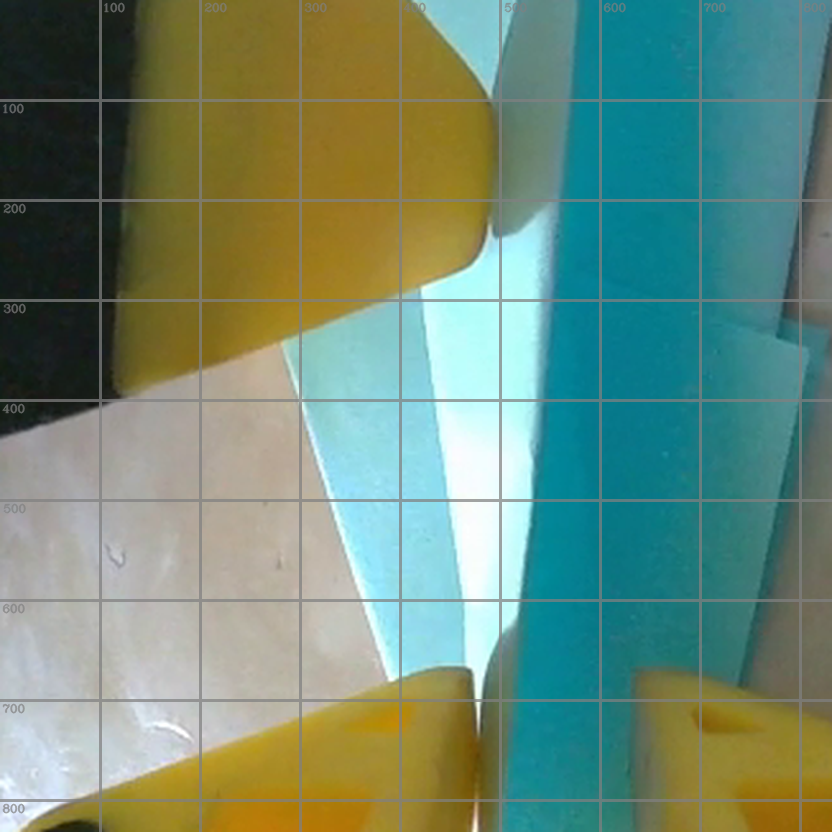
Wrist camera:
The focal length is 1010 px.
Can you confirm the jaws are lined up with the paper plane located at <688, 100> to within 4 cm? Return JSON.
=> {"answer": false}
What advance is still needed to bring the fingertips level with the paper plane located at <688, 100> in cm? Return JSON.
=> {"answer_cm": 2.3}
